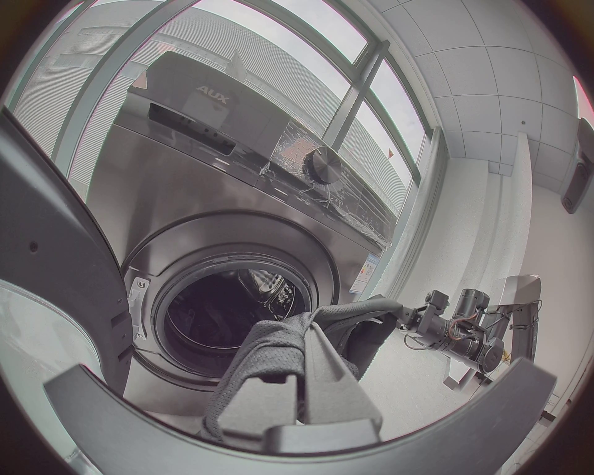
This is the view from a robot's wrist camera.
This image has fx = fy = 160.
**Question:** Tell me the distance from the viewpoint to the point at (344, 135). (Unit: metres)
**Answer:** 0.975 m

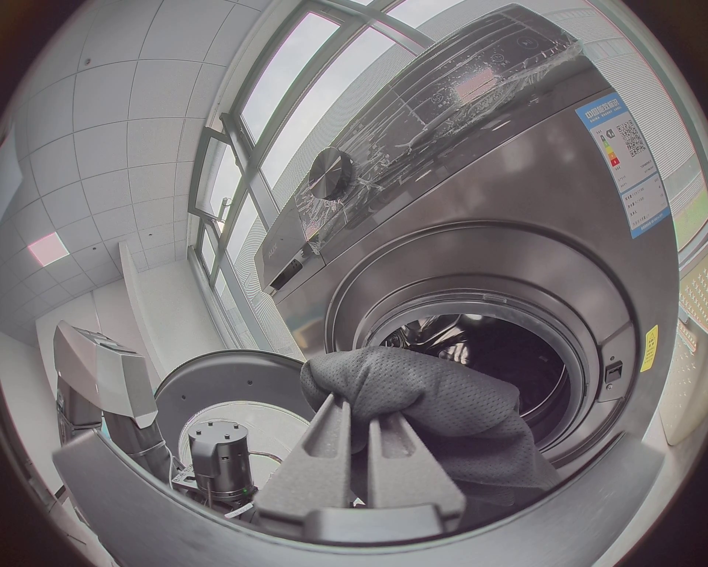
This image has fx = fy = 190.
**Question:** Tell me the distance from the viewpoint to the point at (368, 283). (Unit: metres)
**Answer:** 0.235 m

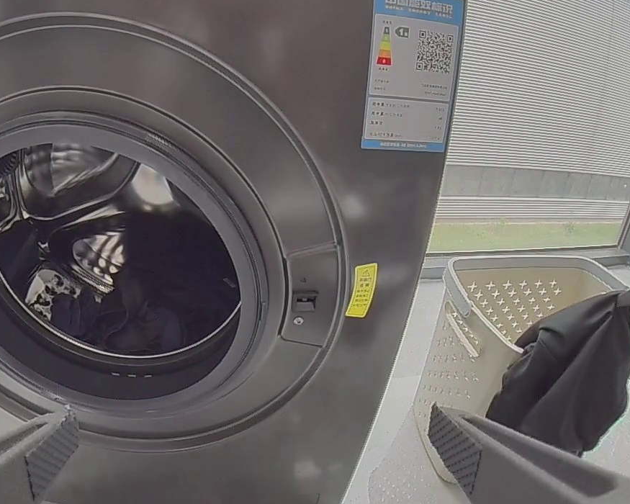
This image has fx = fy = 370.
**Question:** Tell me the distance from the viewpoint to the point at (18, 122). (Unit: metres)
**Answer:** 0.206 m

